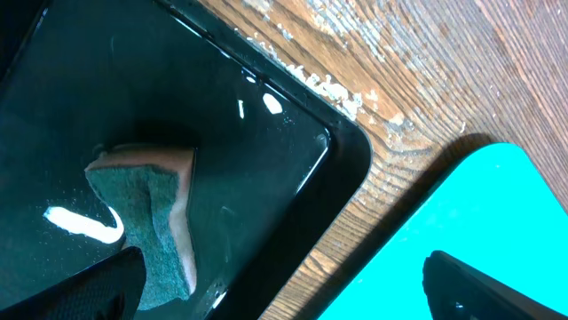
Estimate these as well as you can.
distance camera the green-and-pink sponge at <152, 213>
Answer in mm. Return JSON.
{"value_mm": 154}
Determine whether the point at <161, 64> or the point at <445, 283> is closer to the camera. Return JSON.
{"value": "point at <445, 283>"}
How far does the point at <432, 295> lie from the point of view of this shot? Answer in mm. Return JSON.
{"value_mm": 91}
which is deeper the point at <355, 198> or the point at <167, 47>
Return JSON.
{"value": "point at <355, 198>"}
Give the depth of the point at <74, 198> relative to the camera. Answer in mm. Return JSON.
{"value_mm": 166}
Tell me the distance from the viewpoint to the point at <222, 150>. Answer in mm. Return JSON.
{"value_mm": 181}
